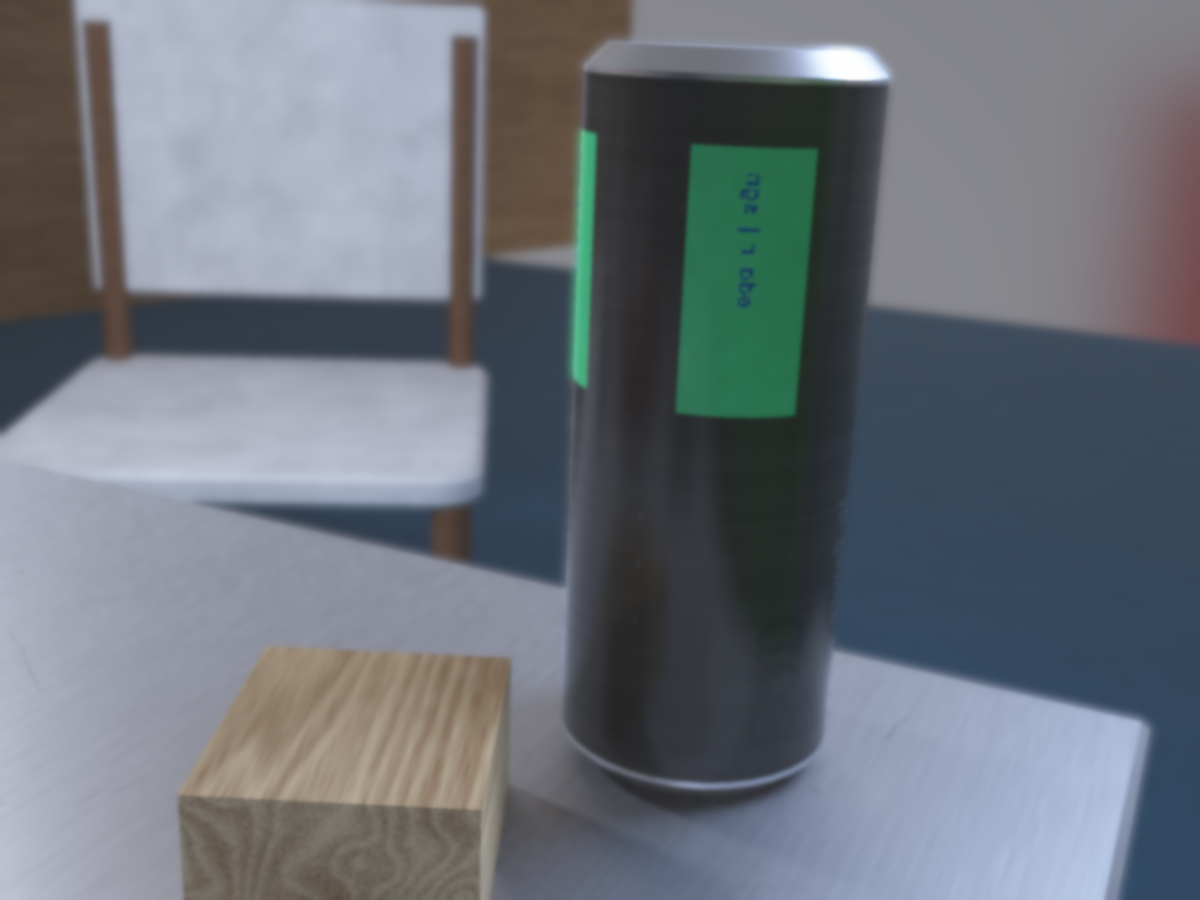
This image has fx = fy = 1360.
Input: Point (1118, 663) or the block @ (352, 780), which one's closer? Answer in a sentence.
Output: From the camera's viewpoint, the closer of the block @ (352, 780) and point (1118, 663) is the block @ (352, 780).
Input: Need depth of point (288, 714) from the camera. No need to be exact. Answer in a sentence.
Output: Seen from the camera, point (288, 714) lies at a depth of 22 centimetres.
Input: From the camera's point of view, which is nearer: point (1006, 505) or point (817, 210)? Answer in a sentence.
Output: In the comparison between point (1006, 505) and point (817, 210), the closer to the camera is point (817, 210).
